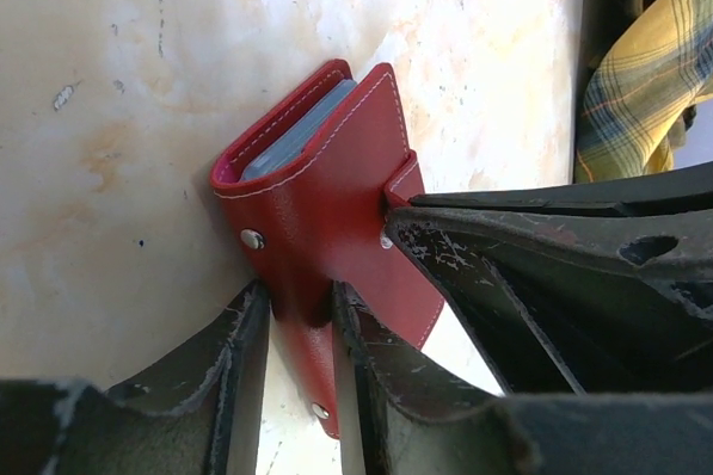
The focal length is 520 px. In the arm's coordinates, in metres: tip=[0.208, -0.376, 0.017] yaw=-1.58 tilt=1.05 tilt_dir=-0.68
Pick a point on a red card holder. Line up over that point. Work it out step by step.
Red card holder: at (306, 213)
Going straight down, the gripper lands at: (294, 292)
Gap right in the image ≈ -0.008 m (as if seen from straight overhead; perspective puts the point's pixel right of the landing spot)
Gap up in the image ≈ 0.025 m
Image right, in the arm's axes = (cos(yaw), sin(yaw)) = (cos(-1.58), sin(-1.58)) = (-0.009, -1.000)
Image up, in the arm's axes = (-sin(yaw), cos(yaw)) = (1.000, -0.009)
Move = gap right × image right + gap up × image up = -0.008 × (-0.009, -1.000) + 0.025 × (1.000, -0.009) = (0.025, 0.008) m
Target = tip + move = (0.208, -0.376) + (0.025, 0.008) = (0.233, -0.368) m
Length of the move = √(0.025² + 0.008²) = 0.026 m
Lined up before the move (within 0.02 m)? 0.026 ≥ 0.02, so no
